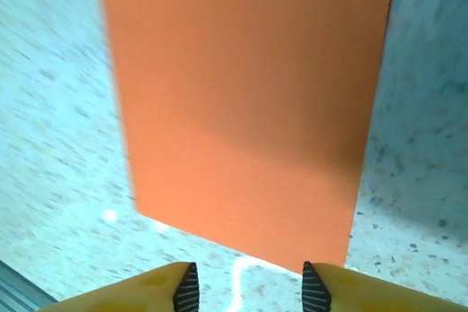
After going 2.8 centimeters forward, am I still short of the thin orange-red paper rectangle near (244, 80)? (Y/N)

Y

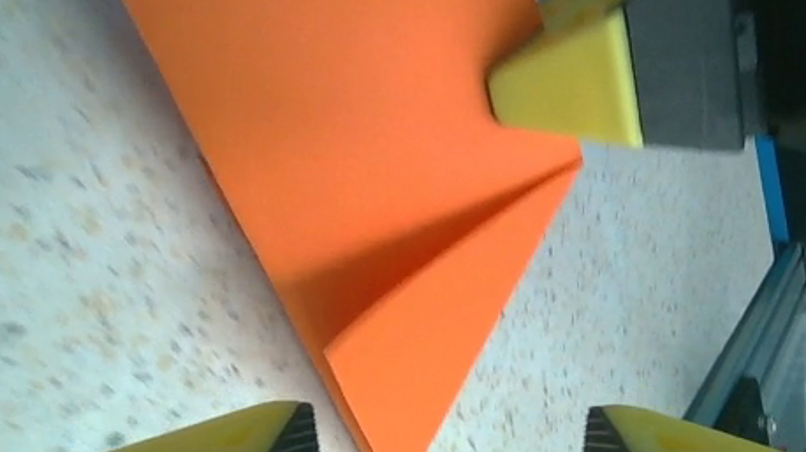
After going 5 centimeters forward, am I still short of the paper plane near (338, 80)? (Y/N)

Y

